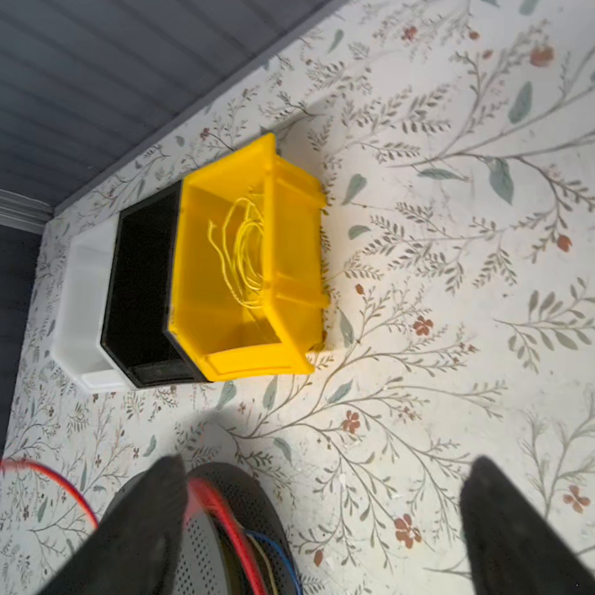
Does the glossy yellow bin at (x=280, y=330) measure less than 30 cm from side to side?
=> yes
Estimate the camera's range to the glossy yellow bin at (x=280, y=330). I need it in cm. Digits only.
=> 32.3
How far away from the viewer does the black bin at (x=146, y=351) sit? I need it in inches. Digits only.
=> 18.9
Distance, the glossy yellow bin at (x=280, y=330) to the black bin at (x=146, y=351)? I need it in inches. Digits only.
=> 9.1
